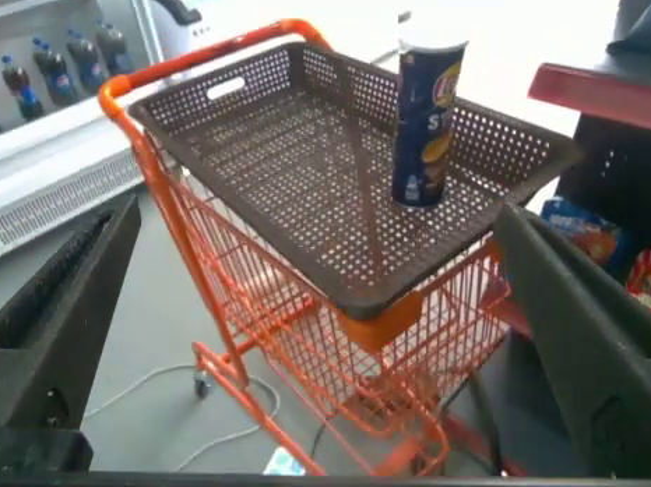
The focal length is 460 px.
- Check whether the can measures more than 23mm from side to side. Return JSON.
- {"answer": true}
